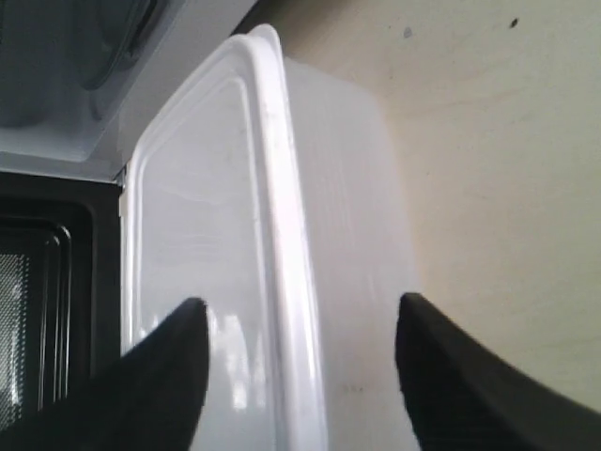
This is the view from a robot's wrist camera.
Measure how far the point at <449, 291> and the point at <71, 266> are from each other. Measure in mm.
Roughly 309 millimetres.
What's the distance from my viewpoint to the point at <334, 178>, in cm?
Roughly 20.7 centimetres.
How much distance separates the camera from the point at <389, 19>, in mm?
Roughly 189 millimetres.
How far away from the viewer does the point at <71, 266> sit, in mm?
Roughly 363 millimetres.
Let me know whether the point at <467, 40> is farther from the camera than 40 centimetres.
No.
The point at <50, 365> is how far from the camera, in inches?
Roughly 13.3 inches.
